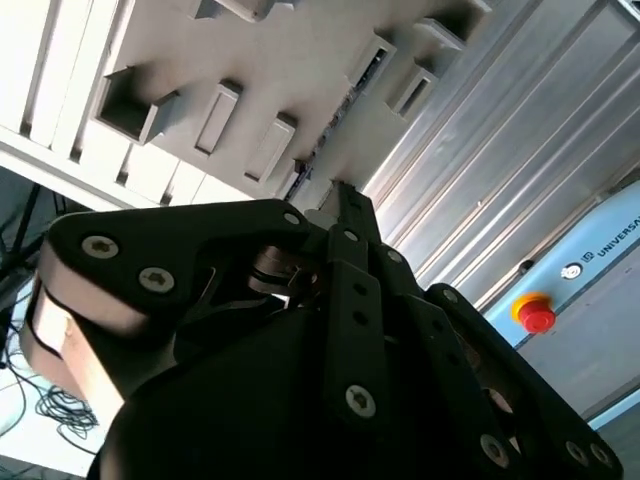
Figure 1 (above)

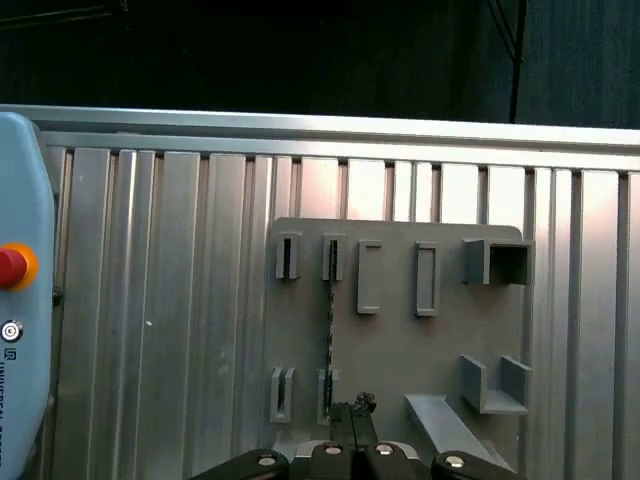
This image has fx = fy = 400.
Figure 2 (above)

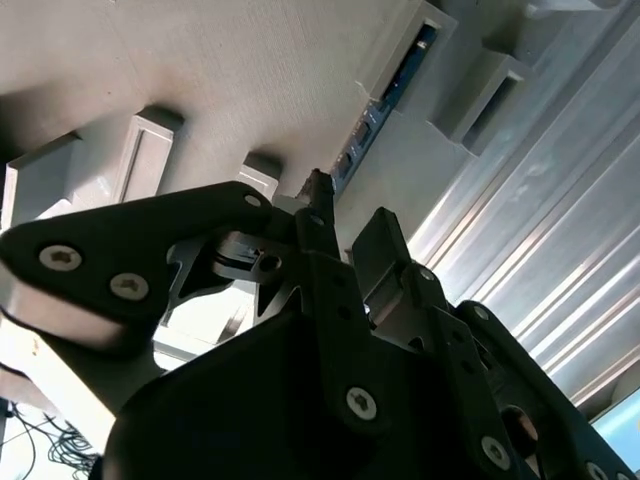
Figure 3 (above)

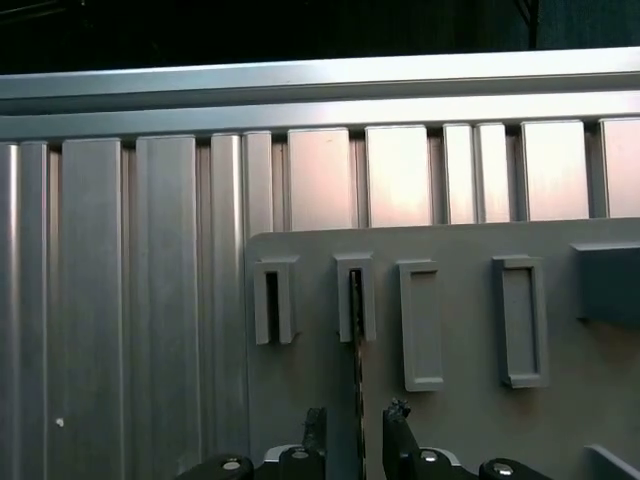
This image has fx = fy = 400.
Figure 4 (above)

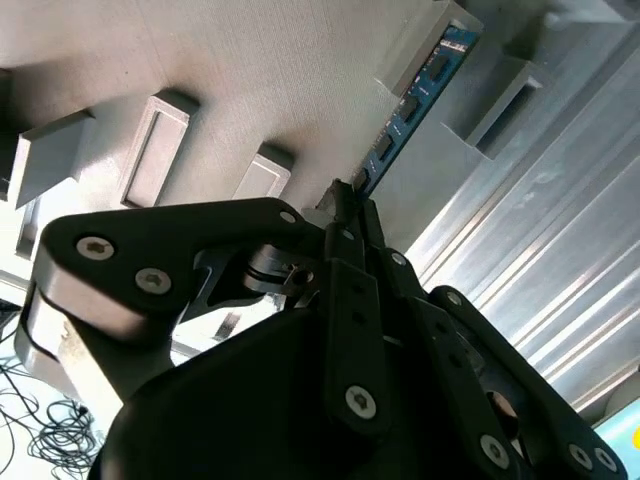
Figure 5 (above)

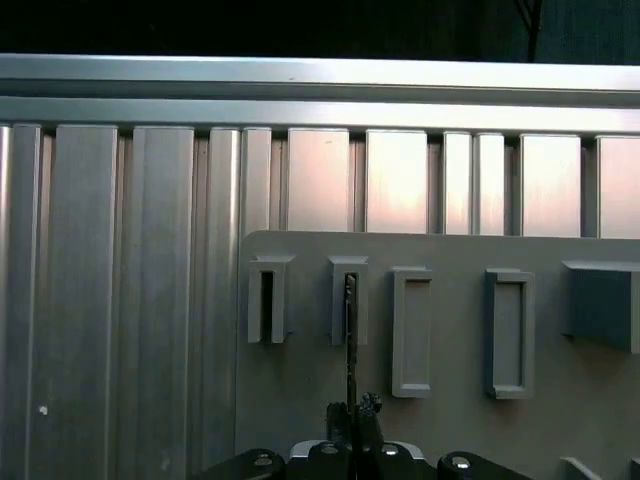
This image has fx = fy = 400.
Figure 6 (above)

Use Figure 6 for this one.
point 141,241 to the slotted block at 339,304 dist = 10.5 cm.
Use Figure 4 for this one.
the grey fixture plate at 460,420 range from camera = 19.0 cm.
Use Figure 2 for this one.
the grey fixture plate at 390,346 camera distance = 32.6 cm.
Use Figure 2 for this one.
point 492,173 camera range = 33.6 cm.
